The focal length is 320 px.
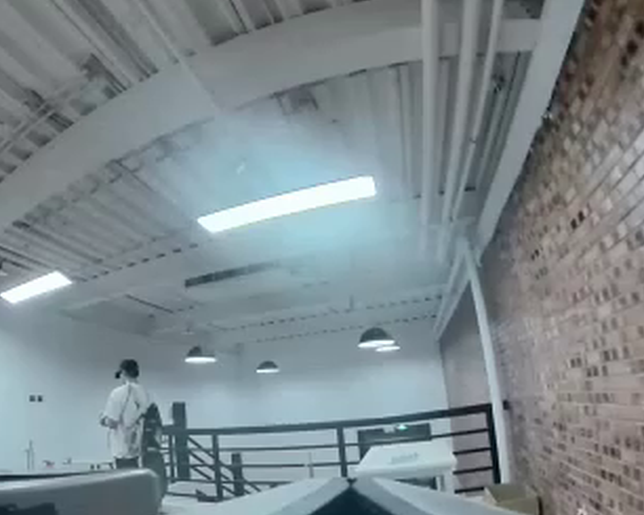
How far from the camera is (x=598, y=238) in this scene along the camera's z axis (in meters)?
1.034

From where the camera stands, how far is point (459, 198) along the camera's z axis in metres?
2.458

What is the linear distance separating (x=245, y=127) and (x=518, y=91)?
6.097 feet

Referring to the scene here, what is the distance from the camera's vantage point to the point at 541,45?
3.909 ft

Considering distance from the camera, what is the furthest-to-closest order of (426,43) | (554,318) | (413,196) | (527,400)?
(413,196)
(527,400)
(554,318)
(426,43)

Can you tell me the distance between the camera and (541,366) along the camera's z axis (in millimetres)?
1667

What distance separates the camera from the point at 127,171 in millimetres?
2396

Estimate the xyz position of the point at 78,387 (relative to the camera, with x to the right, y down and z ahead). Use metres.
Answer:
(-3.749, 1.801, 3.997)

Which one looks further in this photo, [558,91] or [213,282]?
[213,282]

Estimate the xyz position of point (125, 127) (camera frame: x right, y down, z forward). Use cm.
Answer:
(-112.8, -78.1, 170.6)

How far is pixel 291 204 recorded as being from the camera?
6.630 feet

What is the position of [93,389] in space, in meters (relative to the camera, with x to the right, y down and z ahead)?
(-3.670, 1.927, 4.233)

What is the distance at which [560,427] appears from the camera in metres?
1.375

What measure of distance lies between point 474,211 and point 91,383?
5787 millimetres

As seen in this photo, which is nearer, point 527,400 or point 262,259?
point 527,400

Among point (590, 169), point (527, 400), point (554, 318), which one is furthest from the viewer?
point (527, 400)

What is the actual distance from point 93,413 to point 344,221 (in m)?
4.725

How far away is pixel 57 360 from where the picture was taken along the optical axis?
12.583ft

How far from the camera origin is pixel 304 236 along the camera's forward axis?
10.639ft

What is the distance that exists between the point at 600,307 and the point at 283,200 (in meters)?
1.753

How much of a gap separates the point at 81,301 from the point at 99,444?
7.317ft

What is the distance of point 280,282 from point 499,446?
2991 mm
